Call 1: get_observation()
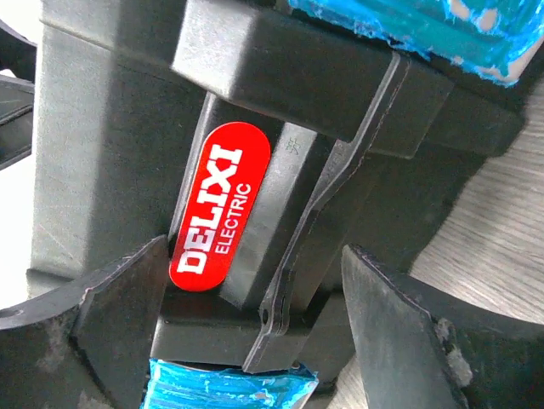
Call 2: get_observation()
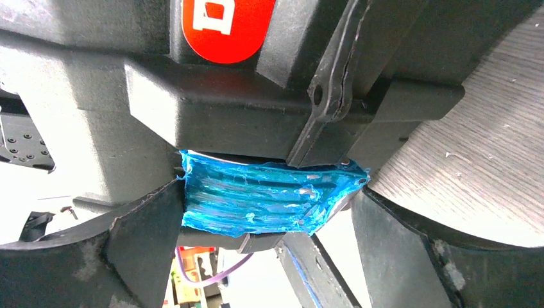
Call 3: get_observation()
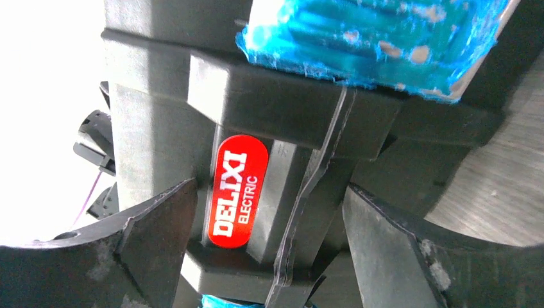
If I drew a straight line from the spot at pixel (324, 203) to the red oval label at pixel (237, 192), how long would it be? 0.044 m.
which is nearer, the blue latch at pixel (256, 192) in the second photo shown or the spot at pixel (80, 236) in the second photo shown The spot at pixel (80, 236) in the second photo shown.
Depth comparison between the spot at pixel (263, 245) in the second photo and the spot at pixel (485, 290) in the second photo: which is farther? The spot at pixel (263, 245) in the second photo.
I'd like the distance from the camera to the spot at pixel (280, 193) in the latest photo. 0.131 m.
